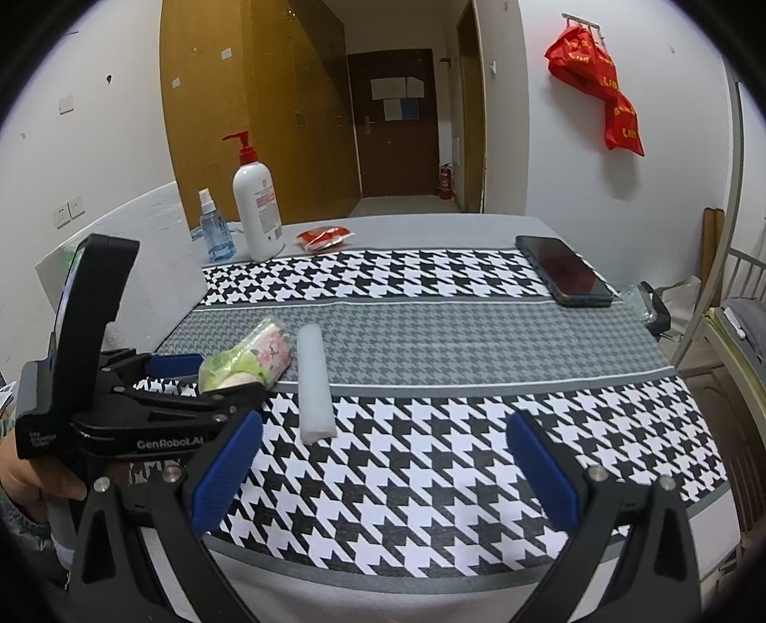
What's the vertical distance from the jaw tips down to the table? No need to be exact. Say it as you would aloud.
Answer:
Five centimetres.
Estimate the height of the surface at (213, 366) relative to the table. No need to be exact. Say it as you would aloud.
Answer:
Four centimetres.
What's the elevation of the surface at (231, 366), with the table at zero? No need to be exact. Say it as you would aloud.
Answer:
Three centimetres.
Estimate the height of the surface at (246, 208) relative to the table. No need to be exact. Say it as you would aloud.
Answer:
Nine centimetres.
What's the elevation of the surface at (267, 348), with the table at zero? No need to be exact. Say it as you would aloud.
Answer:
Three centimetres.
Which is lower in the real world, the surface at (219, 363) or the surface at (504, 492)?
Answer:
The surface at (504, 492).
